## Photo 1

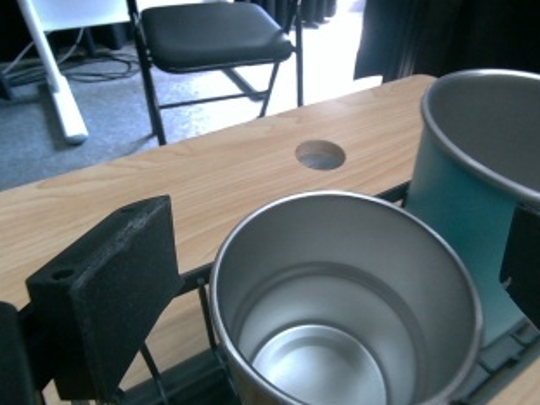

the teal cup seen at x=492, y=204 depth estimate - 10.6 centimetres
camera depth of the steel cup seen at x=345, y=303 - 15.0 centimetres
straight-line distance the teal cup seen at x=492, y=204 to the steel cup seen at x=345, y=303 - 7.0 centimetres
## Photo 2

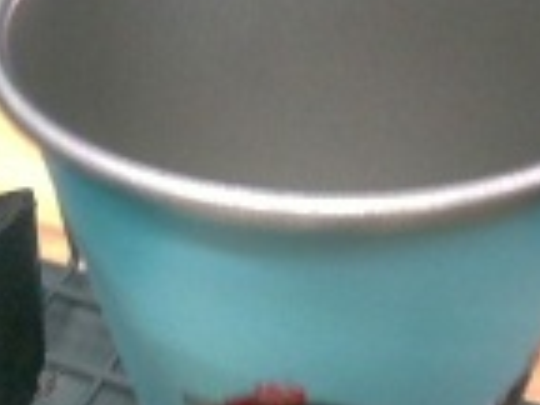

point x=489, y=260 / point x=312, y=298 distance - 1.8 centimetres
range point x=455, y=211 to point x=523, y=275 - 1.9 centimetres
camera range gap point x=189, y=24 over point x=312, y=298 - 4.8 centimetres
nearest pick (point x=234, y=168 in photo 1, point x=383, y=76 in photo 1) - Point x=234, y=168 in photo 1
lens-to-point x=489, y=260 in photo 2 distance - 8.1 centimetres
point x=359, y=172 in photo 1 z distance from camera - 34.9 centimetres
